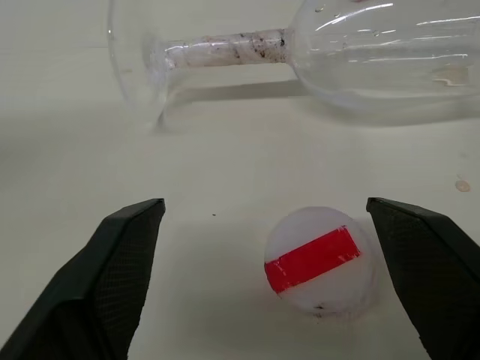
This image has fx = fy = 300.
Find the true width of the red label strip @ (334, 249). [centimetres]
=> Approx. 1.1 centimetres.
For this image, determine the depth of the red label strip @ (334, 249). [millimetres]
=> Approx. 100 millimetres.
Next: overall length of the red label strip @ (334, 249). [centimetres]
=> Approx. 3.2 centimetres.
